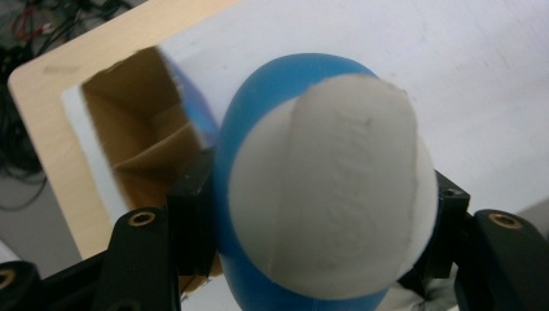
Depth to pixel (414, 220), please. Measure in cm.
Estimated at 6.2 centimetres.
Quick sanity check: pixel (56, 178) more than 20 centimetres out from the camera?
yes
Which is further into the scene, pixel (187, 51) or pixel (304, 140)?
My answer is pixel (187, 51).
What's the depth of pixel (475, 119) in this frame in cm?
That's 43.1 centimetres.
At what distance from the camera does pixel (66, 101) appear in cm?
Pixel (66, 101) sits about 47.1 centimetres away.
Tell me the distance between the camera and pixel (48, 131). Measure in cm.
Around 47.5 centimetres.
